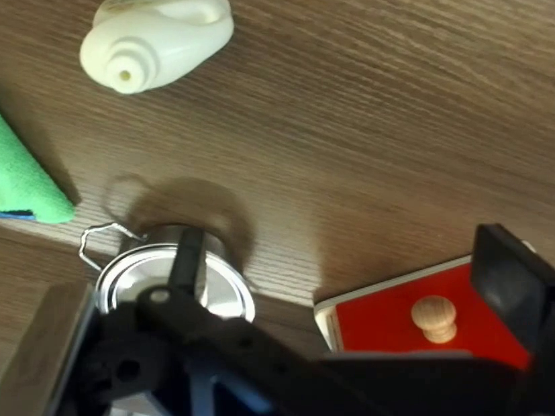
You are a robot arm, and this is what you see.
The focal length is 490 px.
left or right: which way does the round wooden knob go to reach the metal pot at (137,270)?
Left
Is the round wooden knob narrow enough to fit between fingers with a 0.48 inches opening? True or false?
False
